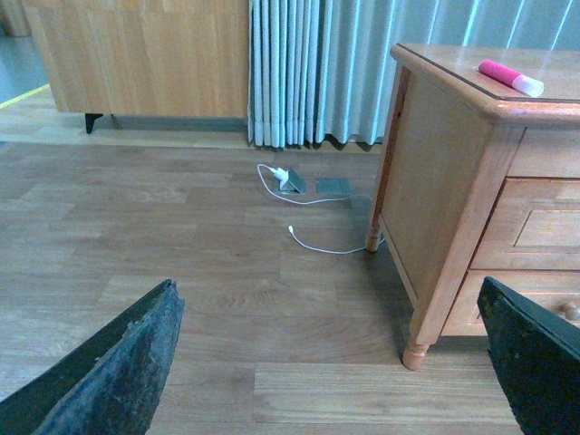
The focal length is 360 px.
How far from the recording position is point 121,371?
73 millimetres

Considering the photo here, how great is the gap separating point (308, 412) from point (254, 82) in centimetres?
115.7

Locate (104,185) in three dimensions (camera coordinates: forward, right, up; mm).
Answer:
(1233, -634, 127)

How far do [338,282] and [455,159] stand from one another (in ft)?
1.577

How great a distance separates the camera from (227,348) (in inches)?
28.41

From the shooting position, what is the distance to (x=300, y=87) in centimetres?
141.1

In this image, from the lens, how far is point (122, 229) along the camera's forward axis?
1.032 m

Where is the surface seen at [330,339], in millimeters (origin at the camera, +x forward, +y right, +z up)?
(748, 84, -242)

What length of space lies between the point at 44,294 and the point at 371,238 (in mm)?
808

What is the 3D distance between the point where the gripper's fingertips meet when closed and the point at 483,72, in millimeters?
508

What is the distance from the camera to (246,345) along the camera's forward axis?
2.388ft

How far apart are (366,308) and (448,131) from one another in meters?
0.455

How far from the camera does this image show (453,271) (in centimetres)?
52.5

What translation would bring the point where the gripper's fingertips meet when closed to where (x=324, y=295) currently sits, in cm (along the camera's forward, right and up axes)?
(75.2, 7.3, -15.5)

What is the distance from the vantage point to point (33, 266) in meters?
0.896

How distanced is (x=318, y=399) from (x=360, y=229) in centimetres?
55.6

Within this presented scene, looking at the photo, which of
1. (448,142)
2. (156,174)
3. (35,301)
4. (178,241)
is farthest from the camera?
(156,174)

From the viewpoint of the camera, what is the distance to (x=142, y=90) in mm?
1519

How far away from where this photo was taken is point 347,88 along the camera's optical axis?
1.442m

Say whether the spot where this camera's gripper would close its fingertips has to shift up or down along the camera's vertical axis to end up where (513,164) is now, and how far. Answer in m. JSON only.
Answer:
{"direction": "up", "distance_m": 0.088}

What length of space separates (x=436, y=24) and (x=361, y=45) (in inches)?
11.17

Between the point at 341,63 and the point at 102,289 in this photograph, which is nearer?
the point at 102,289

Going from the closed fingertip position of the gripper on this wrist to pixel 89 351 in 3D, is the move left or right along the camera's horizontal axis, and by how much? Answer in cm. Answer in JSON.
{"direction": "left", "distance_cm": 4.9}

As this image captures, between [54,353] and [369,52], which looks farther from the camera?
[369,52]

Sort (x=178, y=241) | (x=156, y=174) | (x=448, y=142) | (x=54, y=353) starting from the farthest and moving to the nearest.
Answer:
(x=156, y=174) > (x=178, y=241) > (x=54, y=353) > (x=448, y=142)

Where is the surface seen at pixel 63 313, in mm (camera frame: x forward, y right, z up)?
(784, -493, -198)
